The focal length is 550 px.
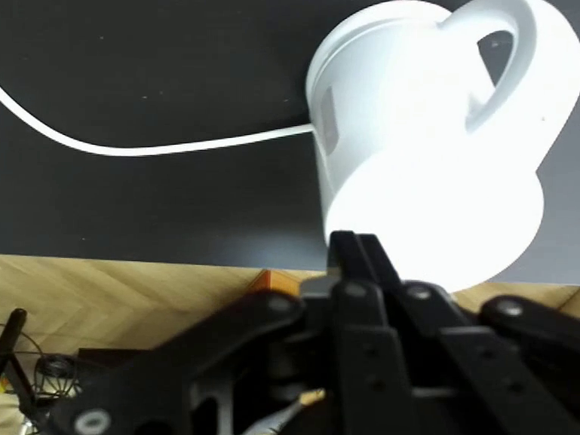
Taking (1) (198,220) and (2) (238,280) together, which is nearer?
(1) (198,220)

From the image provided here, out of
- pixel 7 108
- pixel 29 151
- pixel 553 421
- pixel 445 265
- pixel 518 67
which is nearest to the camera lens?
pixel 553 421

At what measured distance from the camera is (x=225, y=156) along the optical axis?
0.514 meters

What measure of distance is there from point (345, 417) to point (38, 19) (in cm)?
43.9

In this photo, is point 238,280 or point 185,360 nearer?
point 185,360

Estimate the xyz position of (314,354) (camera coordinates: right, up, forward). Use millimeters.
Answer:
(5, -31, 125)

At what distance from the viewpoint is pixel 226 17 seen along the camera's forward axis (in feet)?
1.387

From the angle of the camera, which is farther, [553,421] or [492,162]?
[492,162]

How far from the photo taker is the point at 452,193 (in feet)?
0.999

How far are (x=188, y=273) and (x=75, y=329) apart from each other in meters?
0.541

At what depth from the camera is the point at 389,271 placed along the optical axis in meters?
0.144

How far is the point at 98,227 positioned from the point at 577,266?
51.5 cm

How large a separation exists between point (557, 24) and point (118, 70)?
0.323 meters

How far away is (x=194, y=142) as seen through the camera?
1.648 ft

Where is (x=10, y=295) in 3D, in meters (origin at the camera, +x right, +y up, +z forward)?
(-0.955, -0.266, 1.844)

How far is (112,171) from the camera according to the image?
525 millimetres

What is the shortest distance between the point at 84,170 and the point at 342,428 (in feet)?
1.630

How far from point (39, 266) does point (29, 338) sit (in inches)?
16.41

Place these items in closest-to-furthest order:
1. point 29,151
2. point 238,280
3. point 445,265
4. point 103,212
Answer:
1. point 445,265
2. point 29,151
3. point 103,212
4. point 238,280

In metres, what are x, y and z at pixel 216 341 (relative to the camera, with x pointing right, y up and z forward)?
(-0.014, -0.024, 0.107)

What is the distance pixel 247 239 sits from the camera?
1.934 ft

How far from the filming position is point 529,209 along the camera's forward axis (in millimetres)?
318

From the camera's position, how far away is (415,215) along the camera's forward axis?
1.029 ft
